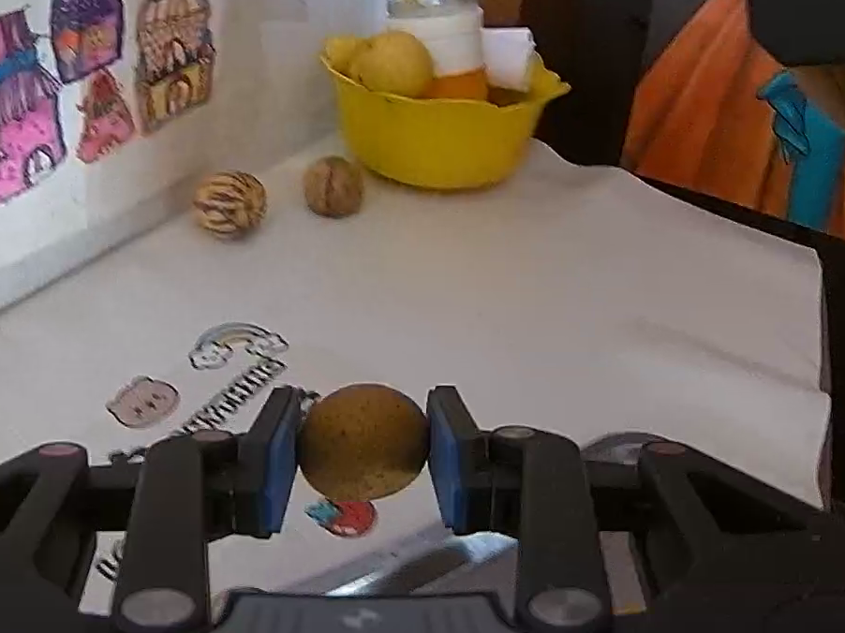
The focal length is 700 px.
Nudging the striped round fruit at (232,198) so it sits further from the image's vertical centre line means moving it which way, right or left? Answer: Left
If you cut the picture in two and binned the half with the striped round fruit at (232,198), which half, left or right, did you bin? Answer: Left
